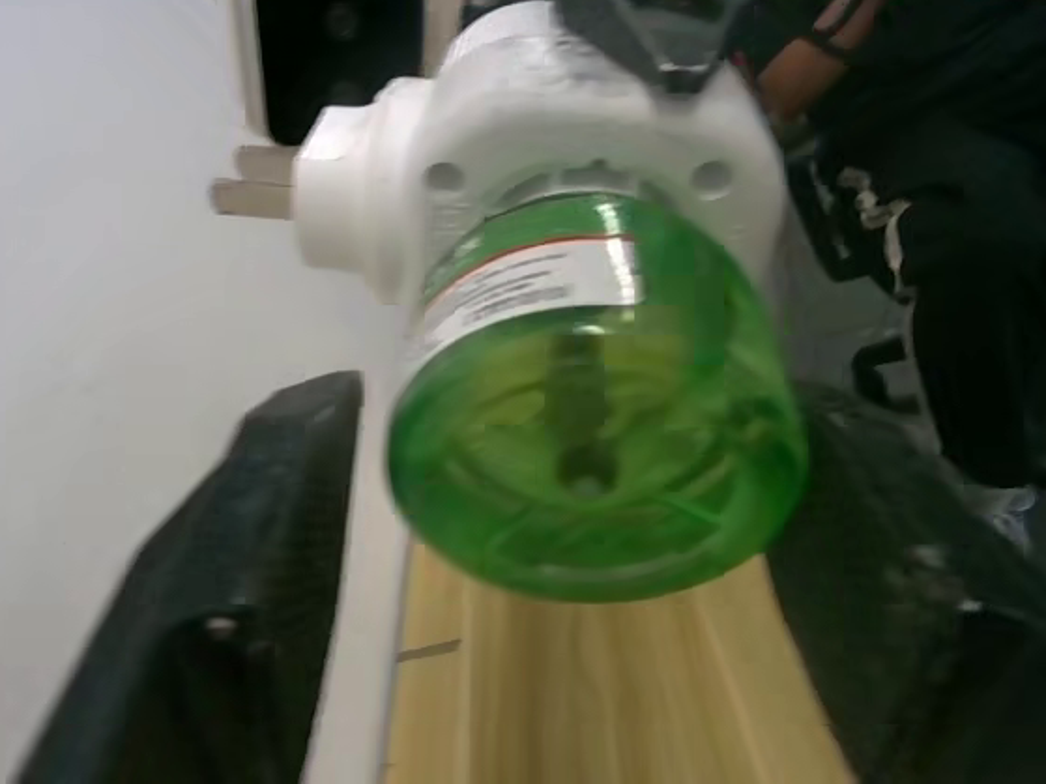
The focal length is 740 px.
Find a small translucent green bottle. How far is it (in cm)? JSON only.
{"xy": [599, 438], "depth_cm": 7.5}
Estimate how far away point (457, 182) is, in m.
0.101
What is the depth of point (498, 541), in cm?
8.6
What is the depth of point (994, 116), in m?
0.898
